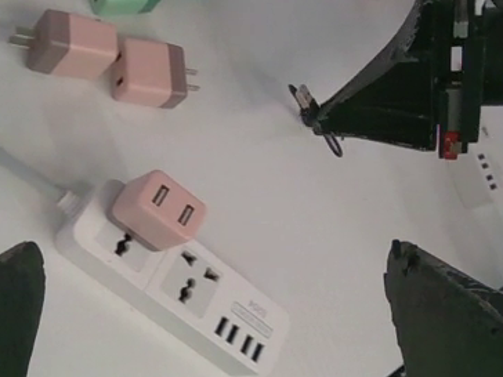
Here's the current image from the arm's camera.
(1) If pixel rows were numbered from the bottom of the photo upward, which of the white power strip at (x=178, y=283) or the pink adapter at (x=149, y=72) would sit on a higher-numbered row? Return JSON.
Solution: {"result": "the pink adapter"}
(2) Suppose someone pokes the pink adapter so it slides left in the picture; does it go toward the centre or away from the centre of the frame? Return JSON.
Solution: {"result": "away from the centre"}
